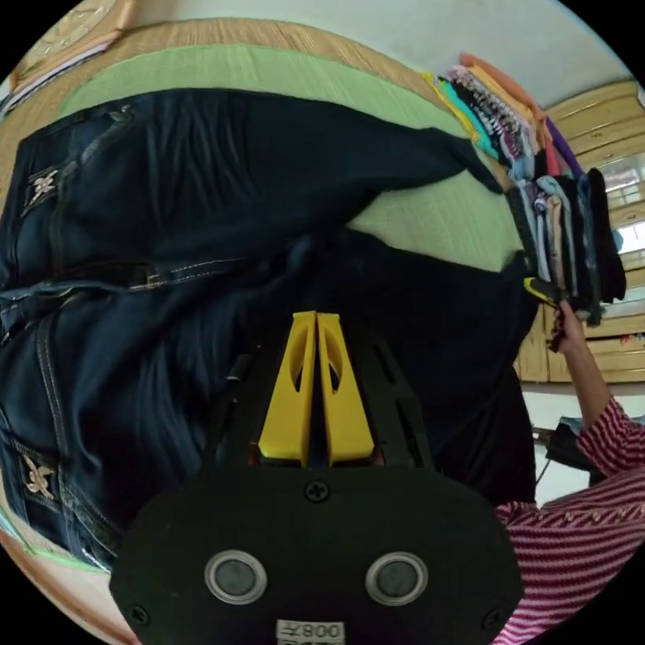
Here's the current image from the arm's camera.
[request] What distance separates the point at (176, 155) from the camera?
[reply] About 0.181 meters.
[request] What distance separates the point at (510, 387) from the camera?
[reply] About 0.371 meters.
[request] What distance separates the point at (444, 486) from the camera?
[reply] About 0.045 meters.
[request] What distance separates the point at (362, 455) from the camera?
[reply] About 0.062 meters.
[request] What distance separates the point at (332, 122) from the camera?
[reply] About 0.286 meters.
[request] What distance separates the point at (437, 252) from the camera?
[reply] About 0.344 meters.
